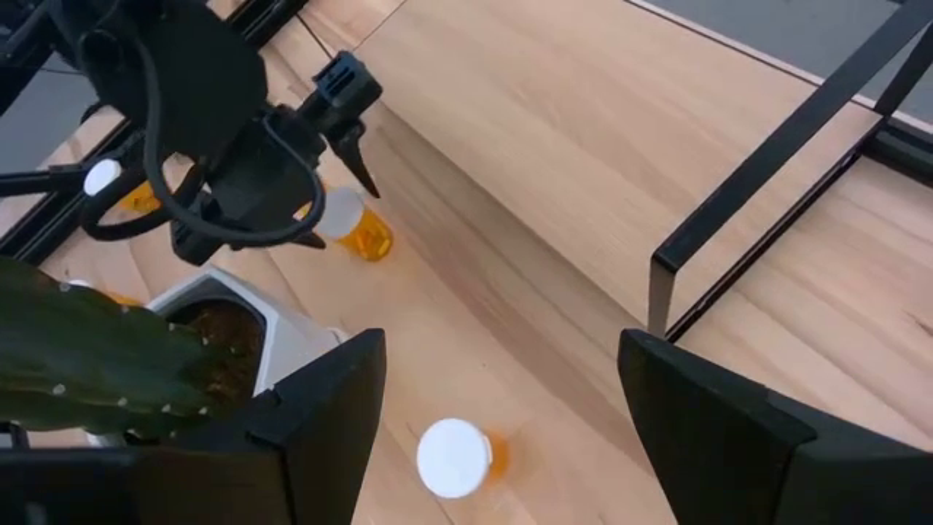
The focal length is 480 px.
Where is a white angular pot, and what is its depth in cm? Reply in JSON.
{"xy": [299, 340], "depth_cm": 29.9}
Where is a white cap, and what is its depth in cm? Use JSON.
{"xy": [455, 449], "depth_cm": 28.5}
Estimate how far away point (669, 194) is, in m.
0.32
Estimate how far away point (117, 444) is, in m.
0.28
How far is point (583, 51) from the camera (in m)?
0.39
